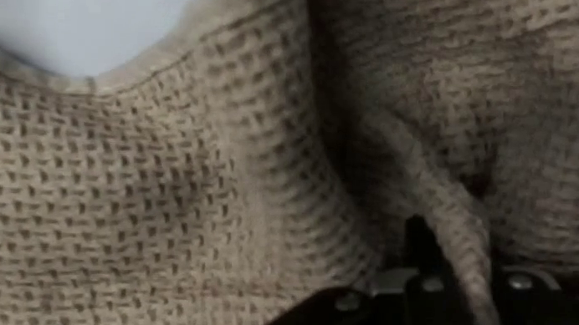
Q1. what depth is point (x=263, y=156) at
Round it.
A1. Its depth is about 15 cm.

Q2. Does the gap between the lens and point (x=49, y=119) exceed 37 cm?
A2. no

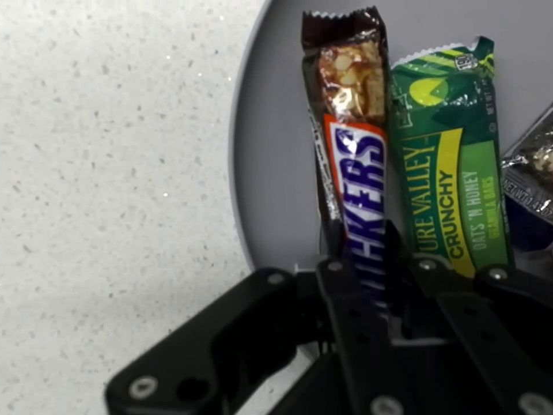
Q3. what depth is the gray plate at (x=279, y=189) at
Round it.
A3. Its depth is about 19 cm.

Q4. Does the gap between the lens and the brown-wrapped candy bar at (x=353, y=155) exceed 6 cm?
A4. yes

